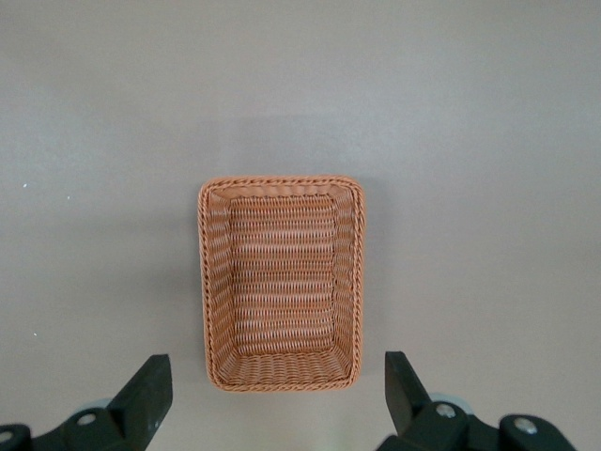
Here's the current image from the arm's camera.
How far would my fingertips travel in a straight line to get to the basket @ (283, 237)?
17.1 inches.
